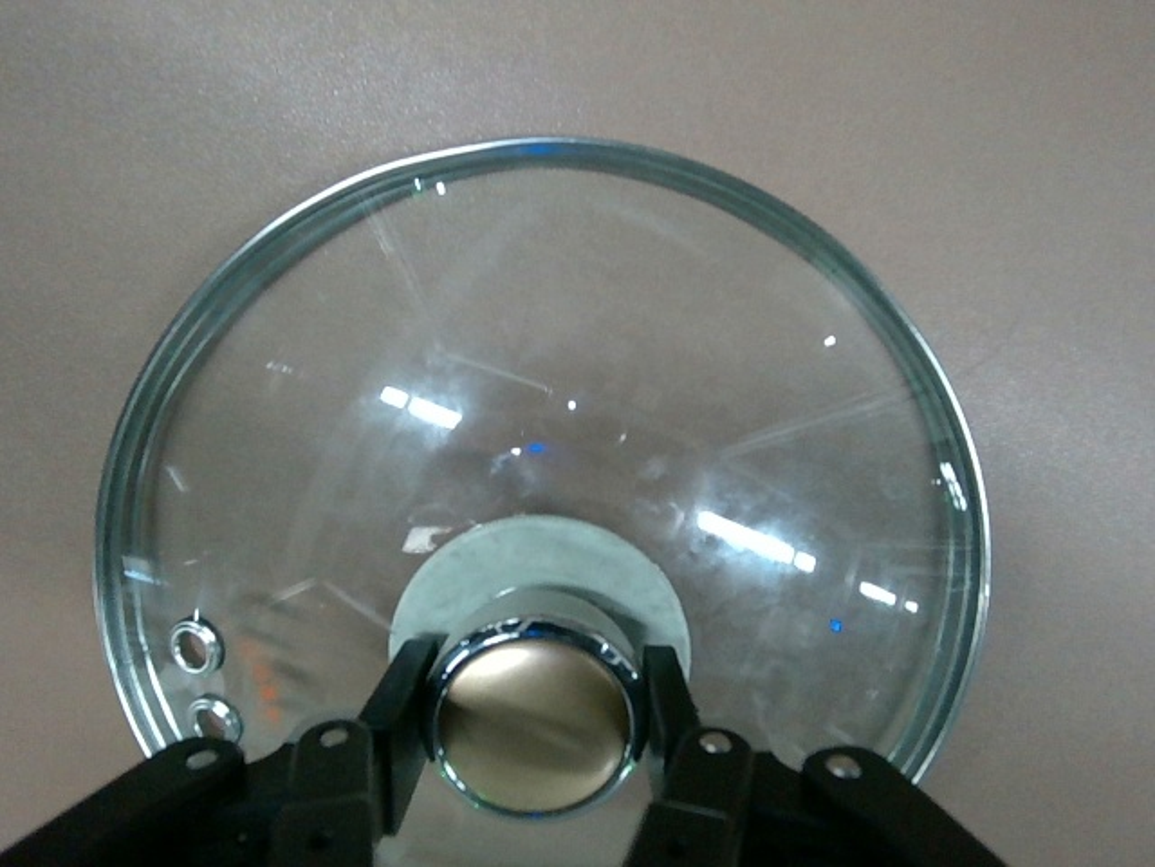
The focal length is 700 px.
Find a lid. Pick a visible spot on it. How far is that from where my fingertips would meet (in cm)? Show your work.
Where the fingertips would meet: at (539, 705), depth ≈ 16.4 cm
Lid: at (603, 335), depth ≈ 17.2 cm
Forward = object depth - fingertip depth = 17.2 - 16.4 = 0.8 cm
Right of the fingertips ≈ 1.5 cm
Down from the fingertips ≈ -8.8 cm
Total distance = √(forward² + right² + down²) = √(0.8² + 1.5² + (-8.8)²) = 9.0 cm
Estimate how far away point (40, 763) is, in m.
0.210
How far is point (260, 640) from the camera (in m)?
0.188
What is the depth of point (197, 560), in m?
0.185
